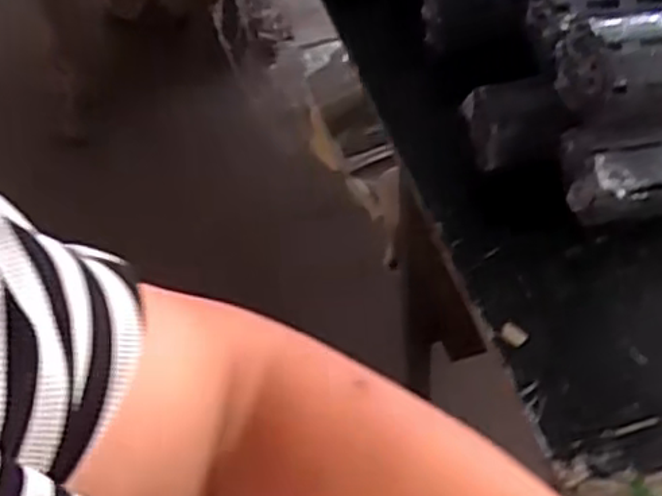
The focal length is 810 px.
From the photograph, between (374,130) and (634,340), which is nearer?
(634,340)

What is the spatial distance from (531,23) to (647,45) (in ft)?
0.43

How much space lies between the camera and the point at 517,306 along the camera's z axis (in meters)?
0.61

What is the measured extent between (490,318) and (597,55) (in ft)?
0.75

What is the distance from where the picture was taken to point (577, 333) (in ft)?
1.97

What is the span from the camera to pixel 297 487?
0.33 metres

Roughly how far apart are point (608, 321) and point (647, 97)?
179 millimetres

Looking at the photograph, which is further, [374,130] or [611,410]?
[374,130]

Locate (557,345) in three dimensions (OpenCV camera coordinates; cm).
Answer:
(16.9, 7.2, 59.5)

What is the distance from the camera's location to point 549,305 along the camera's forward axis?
2.007 feet

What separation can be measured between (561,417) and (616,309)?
0.10 meters

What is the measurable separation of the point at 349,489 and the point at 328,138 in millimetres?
1191

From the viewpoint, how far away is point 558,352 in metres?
0.59

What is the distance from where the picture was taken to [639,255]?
633 millimetres

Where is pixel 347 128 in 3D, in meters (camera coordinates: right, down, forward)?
(0.032, -0.220, 1.467)

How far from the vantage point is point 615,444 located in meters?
0.54

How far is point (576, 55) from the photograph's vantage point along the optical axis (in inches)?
25.81

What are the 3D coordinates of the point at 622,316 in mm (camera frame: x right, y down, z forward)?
(223, 52, 606)

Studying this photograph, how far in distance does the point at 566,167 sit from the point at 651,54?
0.11 metres

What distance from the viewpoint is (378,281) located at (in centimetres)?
129.6
